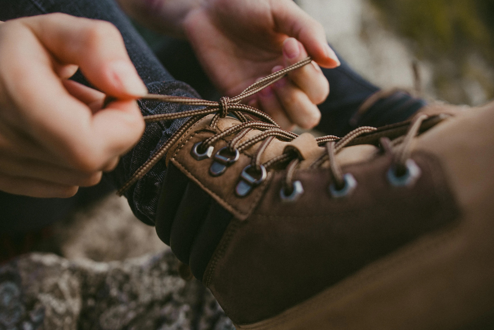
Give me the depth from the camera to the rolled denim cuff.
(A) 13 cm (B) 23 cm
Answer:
B
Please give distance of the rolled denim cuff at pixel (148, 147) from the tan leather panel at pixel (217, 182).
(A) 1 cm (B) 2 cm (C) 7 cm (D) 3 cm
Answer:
C
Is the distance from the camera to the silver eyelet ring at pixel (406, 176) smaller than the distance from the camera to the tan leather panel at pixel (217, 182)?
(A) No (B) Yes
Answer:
B
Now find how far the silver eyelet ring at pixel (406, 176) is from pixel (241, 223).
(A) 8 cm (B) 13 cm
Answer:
A
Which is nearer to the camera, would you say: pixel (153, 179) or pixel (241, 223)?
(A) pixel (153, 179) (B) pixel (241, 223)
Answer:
B
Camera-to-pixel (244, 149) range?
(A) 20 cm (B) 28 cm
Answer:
A
